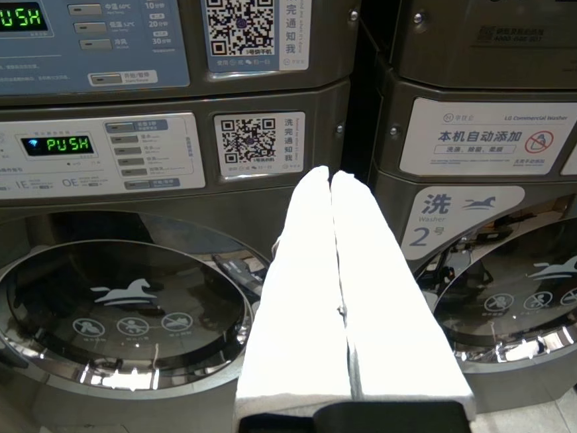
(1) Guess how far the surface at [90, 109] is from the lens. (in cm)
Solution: Its depth is about 44.2 centimetres.
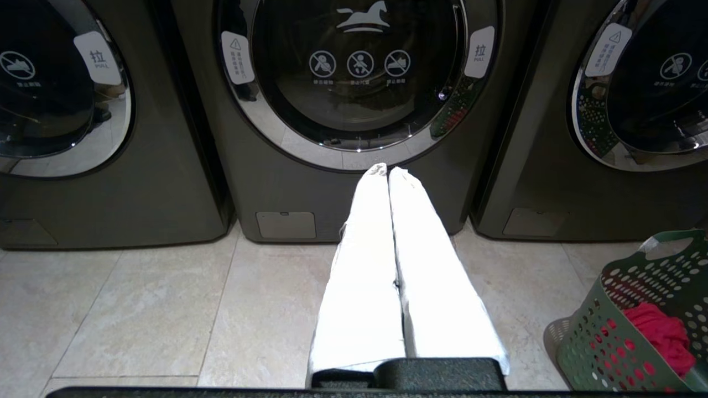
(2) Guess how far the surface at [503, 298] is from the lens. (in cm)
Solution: Its depth is about 98.4 centimetres.
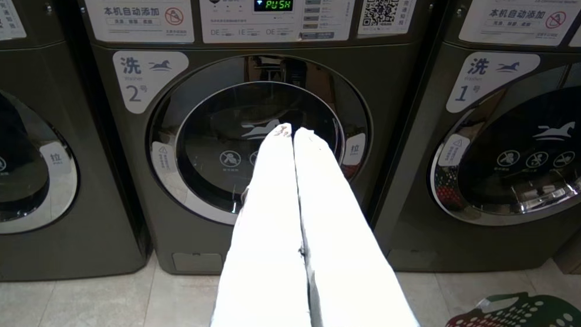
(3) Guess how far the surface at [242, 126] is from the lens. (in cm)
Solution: Its depth is about 90.5 centimetres.
